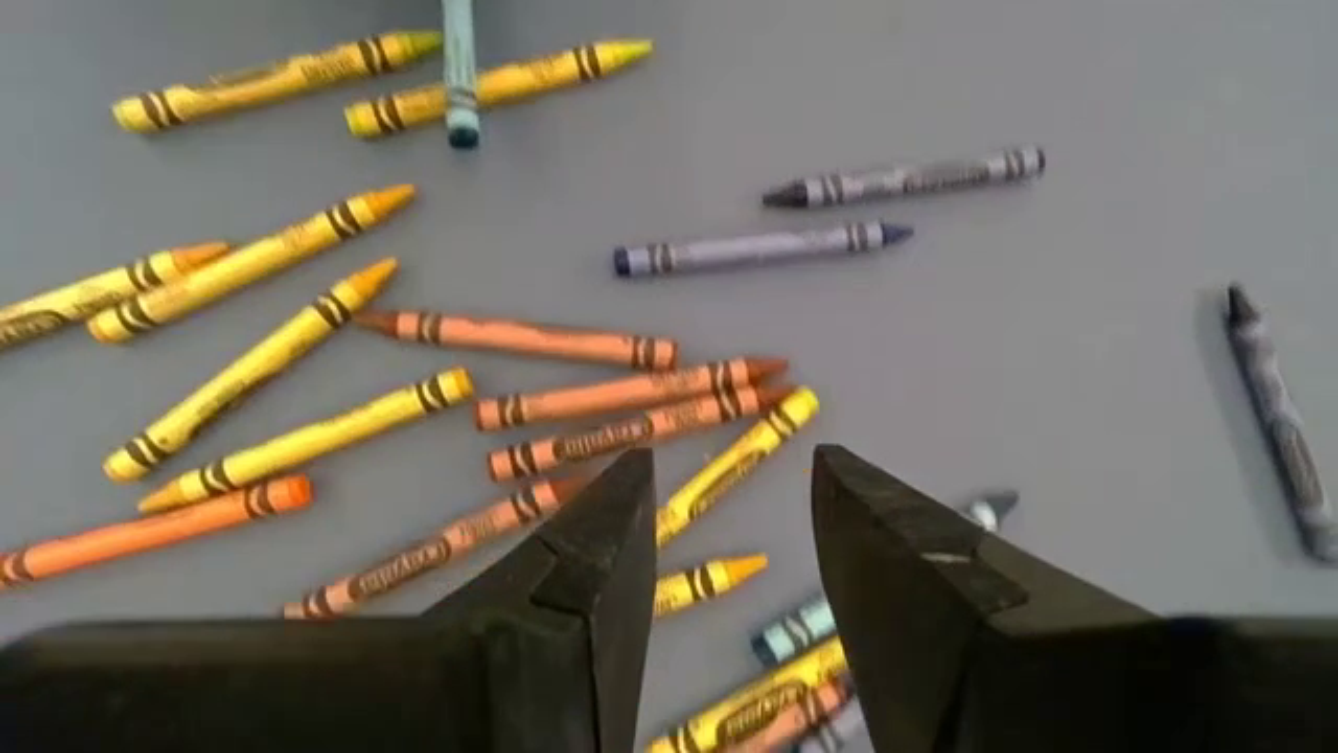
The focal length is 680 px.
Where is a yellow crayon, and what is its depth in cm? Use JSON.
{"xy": [304, 239], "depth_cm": 19.0}
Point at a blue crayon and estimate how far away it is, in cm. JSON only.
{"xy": [463, 61], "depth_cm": 19.2}
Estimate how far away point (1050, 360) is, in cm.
21.4
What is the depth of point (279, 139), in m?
0.197
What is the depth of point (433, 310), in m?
0.196
